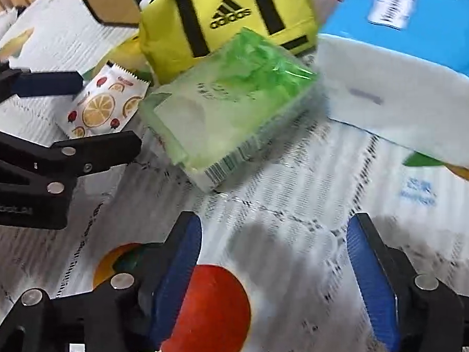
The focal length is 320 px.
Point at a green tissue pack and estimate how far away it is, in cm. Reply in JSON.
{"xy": [222, 110], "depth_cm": 14.4}
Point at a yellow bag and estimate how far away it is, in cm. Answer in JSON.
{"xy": [205, 9], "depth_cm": 18.9}
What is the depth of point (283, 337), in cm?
10.9
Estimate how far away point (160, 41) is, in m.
0.180
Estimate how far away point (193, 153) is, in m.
0.134
